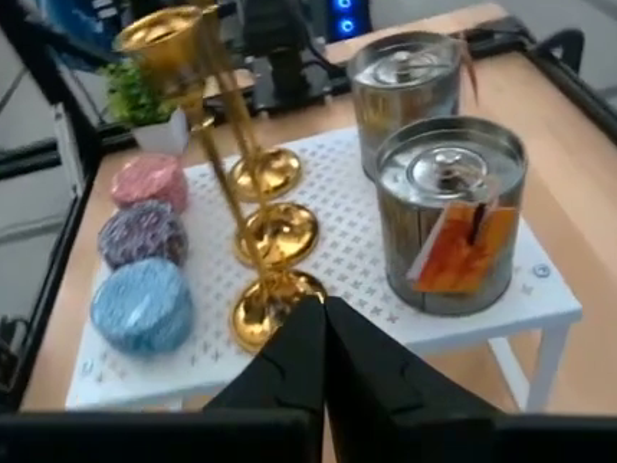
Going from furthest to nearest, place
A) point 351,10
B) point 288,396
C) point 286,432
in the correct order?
point 351,10 → point 288,396 → point 286,432

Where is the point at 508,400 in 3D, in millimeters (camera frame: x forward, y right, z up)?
(393, 165, -140)

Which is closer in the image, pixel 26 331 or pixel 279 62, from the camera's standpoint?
pixel 26 331

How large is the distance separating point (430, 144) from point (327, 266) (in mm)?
114

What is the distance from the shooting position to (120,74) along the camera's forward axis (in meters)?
0.66

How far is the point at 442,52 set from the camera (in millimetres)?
321

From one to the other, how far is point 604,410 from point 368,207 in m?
0.24

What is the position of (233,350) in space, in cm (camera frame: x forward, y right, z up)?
(29.4, -4.8, -7.5)

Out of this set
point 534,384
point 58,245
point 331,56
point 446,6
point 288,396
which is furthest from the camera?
point 446,6

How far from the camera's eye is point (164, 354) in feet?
0.97

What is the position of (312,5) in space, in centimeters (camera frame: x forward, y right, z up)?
(193.9, 1.6, 93.4)

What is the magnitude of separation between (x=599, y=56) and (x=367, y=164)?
2366 millimetres

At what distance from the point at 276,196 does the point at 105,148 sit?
0.53 meters

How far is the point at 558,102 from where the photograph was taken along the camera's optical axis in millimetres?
651

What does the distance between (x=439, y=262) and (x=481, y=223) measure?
0.085ft

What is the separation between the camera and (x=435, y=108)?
314 mm

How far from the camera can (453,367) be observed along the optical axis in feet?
1.39

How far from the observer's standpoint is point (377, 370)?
0.230 feet

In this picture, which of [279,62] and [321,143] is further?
[279,62]

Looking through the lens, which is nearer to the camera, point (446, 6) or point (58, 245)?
point (58, 245)

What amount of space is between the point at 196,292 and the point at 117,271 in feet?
0.19

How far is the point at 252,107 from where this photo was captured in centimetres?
77.2

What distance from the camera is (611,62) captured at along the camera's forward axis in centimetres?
216.1
